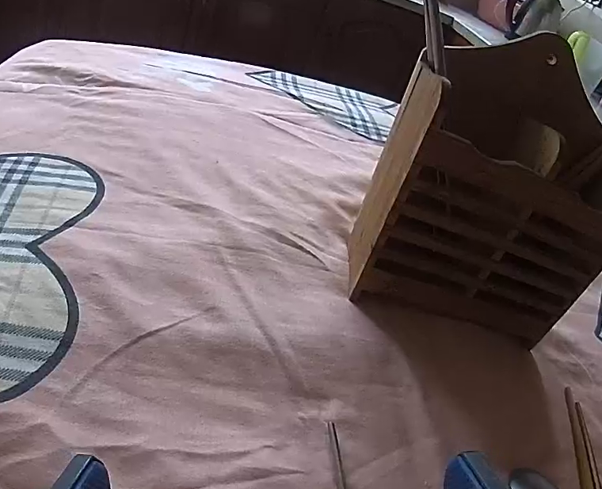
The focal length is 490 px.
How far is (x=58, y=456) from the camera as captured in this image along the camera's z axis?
0.574 feet

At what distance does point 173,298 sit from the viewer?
26.2 centimetres

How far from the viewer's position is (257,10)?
4.381ft

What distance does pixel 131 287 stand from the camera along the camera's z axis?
25.8cm

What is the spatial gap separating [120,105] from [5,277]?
23.3 centimetres

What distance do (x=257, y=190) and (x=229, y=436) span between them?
200 mm

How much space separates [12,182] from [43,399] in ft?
0.584

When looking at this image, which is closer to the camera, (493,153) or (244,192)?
(493,153)

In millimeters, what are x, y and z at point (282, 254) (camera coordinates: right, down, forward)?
(-12, 6, 319)

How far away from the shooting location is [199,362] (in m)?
0.236

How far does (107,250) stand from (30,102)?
0.733ft

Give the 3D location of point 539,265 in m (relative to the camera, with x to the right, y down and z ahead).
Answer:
(0.152, 0.008, 0.287)

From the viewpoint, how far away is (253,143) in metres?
0.419

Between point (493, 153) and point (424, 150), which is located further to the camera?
point (493, 153)

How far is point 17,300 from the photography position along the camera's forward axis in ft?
0.746

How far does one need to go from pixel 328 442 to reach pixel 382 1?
1420mm

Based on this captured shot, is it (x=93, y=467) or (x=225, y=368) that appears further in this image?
(x=225, y=368)

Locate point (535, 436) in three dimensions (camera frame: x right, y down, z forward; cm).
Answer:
(14.9, 11.4, 26.4)

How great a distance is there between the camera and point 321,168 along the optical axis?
0.419m

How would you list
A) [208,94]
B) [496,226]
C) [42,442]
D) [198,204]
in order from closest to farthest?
[42,442], [496,226], [198,204], [208,94]

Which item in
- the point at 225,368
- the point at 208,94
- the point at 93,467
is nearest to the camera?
the point at 93,467

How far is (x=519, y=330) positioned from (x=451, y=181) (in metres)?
0.136

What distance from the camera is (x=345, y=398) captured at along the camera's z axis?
24.6 cm
